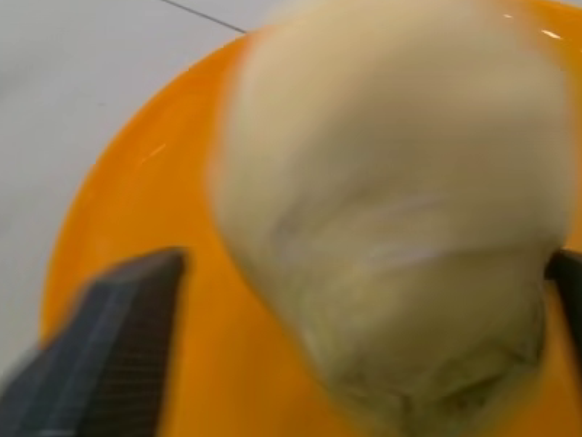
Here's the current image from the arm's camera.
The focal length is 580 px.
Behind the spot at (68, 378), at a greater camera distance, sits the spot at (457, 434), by 3.1 centimetres.
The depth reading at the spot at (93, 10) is 29.5 centimetres.
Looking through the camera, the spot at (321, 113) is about 8.8 centimetres away.
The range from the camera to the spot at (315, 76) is 9.2 centimetres.
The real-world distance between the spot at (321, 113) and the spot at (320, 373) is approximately 3.9 centimetres.
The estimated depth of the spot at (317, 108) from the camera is 8.8 centimetres.
